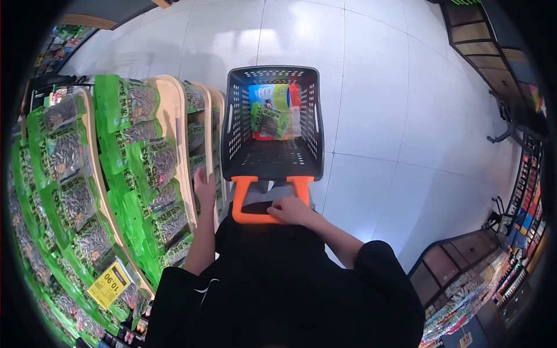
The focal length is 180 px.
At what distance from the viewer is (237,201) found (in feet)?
1.82

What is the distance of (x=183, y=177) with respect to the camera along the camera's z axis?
2.062ft

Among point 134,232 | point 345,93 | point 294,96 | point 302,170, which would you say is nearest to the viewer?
point 134,232

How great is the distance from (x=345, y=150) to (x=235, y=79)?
0.94 m

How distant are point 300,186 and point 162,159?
0.48 m

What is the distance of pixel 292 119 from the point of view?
3.279 ft

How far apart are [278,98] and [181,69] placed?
2.862 feet

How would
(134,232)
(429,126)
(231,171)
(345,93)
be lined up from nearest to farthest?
(134,232) → (231,171) → (345,93) → (429,126)

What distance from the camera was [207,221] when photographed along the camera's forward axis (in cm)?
46.5

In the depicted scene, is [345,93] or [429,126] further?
[429,126]

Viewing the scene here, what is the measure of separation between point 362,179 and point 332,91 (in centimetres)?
75.3

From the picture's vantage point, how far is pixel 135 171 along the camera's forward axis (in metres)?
0.37

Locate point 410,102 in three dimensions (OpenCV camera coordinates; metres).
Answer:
(1.094, -0.672, 1.141)

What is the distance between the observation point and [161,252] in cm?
54.2

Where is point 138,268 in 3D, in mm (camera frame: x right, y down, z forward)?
(-642, 388, 527)

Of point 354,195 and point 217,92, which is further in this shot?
point 354,195

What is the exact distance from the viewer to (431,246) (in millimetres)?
1934

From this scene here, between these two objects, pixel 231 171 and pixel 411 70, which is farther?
pixel 411 70

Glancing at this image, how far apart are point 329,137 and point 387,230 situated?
1245 mm

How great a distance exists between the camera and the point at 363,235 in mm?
1669

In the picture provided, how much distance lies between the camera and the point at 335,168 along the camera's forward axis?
1.35m

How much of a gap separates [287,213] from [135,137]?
1.820ft

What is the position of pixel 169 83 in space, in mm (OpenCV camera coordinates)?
(-412, -357, 484)
